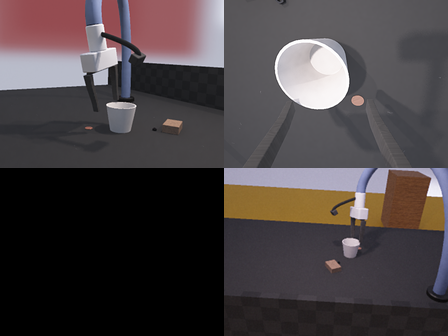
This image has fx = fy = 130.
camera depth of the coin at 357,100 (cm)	25.3
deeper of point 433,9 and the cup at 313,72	cup at 313,72
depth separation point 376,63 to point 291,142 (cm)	15.2
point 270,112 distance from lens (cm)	32.2
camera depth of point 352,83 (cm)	23.9
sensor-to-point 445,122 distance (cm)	24.2
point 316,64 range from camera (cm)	23.0
